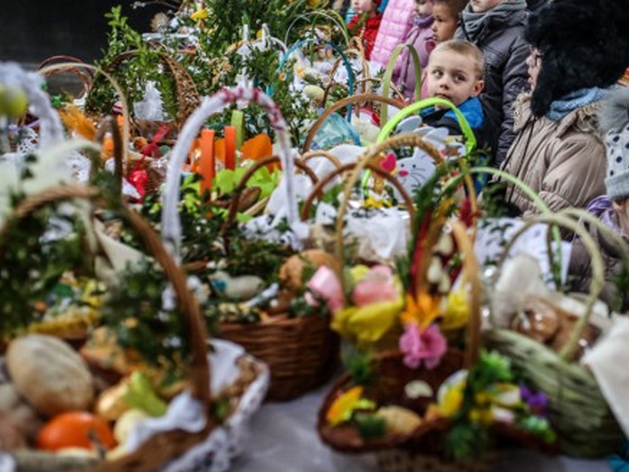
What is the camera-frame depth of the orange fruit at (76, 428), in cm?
123.5
